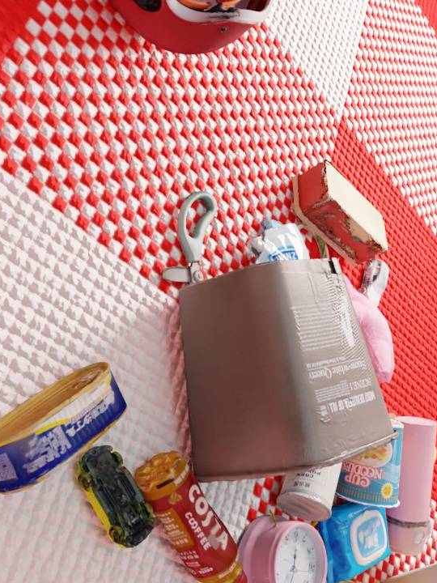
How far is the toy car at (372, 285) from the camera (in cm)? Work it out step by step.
Edge pixels: (381, 260), (372, 304)
Real size ≈ 7.3 cm
Size in pixels = √((381 − 372)² + (304 − 260)²) = 45 px
Focal length ≈ 740 px
Depth = focal length × real size / size in pixels = 740 × 7.3 / 45 = 120.0 cm
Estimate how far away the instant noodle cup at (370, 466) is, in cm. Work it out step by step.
Edge pixels: (393, 417), (393, 507)
Real size ≈ 12.4 cm
Size in pixels = 507 − 417 = 90 px
Depth = focal length × real size / size in pixels = 740 × 12.4 / 90 = 102.0 cm
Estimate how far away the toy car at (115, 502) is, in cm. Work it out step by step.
Edge pixels: (89, 449), (141, 542)
Real size ≈ 10.5 cm
Size in pixels = √((141 − 89)² + (542 − 449)²) = 107 px
Depth = focal length × real size / size in pixels = 740 × 10.5 / 107 = 72.6 cm
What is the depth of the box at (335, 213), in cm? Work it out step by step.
Edge pixels: (298, 175), (378, 254)
Real size ≈ 17.0 cm
Size in pixels = √((378 − 298)² + (254 − 175)²) = 112 px
Depth = focal length × real size / size in pixels = 740 × 17.0 / 112 = 112.3 cm
